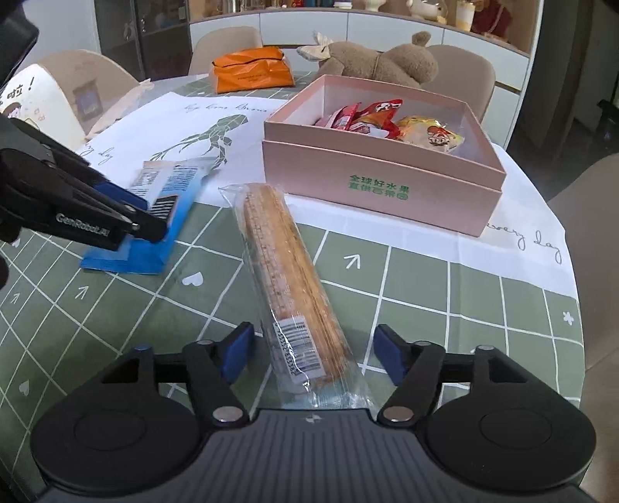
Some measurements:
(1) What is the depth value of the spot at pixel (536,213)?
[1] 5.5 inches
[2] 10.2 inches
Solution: 2
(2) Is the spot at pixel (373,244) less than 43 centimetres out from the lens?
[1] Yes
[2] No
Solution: 1
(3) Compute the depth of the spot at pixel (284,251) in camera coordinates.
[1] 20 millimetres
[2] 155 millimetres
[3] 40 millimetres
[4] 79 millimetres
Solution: 2
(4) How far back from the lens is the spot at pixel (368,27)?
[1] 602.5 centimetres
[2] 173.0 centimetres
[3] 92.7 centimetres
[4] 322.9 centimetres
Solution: 3
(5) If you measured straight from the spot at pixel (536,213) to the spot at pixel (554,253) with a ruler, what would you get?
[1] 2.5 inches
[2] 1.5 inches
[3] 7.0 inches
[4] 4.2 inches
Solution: 1
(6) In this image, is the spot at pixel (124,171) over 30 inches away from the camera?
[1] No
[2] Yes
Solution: 1
